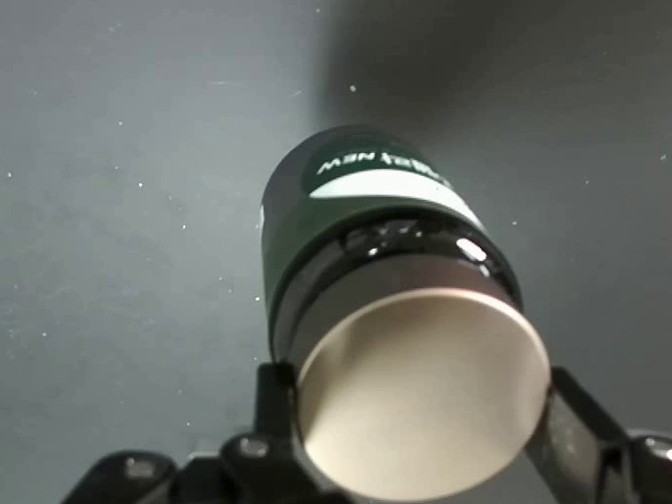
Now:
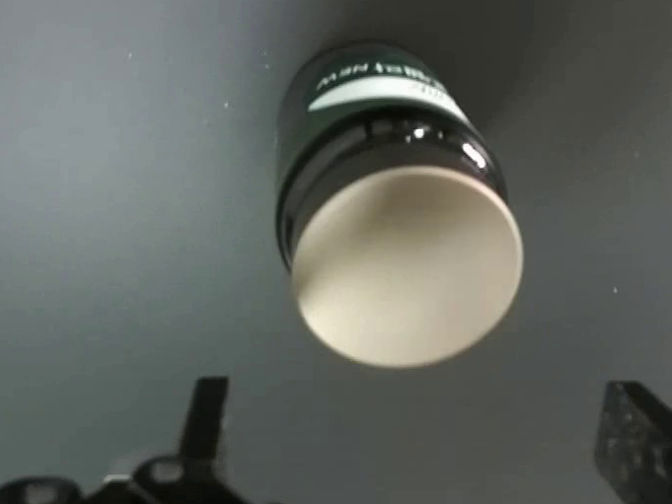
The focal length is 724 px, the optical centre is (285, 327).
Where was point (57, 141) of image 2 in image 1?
out of view
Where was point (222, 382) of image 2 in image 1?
on the gripper
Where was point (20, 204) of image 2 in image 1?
out of view
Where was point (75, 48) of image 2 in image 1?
out of view
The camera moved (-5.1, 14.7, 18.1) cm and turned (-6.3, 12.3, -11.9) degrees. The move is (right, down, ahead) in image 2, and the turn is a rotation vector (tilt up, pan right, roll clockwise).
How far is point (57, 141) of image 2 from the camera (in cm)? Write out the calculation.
In image 1: out of view, so can't triangulate
Depth by eye ~ 27.4 cm
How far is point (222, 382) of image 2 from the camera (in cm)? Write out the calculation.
In image 1: it moves with the camera, so can't triangulate
Depth by eye ~ 14.9 cm
